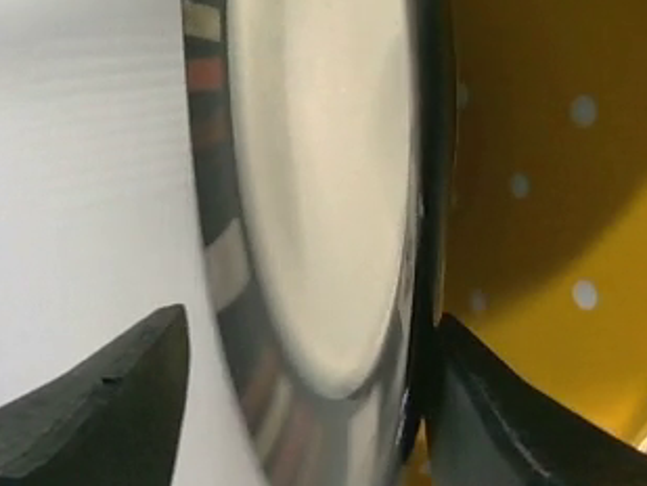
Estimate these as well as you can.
- Is pixel <7, 202> further away from the camera than pixel <543, 11>? True or false?
- True
- camera to pixel <47, 105> distance pls
[metres] Tell me briefly.
- About 0.295 meters.
- Is pixel <616, 34> further back in the scene than pixel <168, 118>? True or false?
- False
- Less than 0.2 meters from the camera: is that where pixel <19, 38> is? True or false?
- False
- Along the viewing direction, how far away is pixel <63, 30>? [metres] Tell me briefly.
- 0.289 meters.
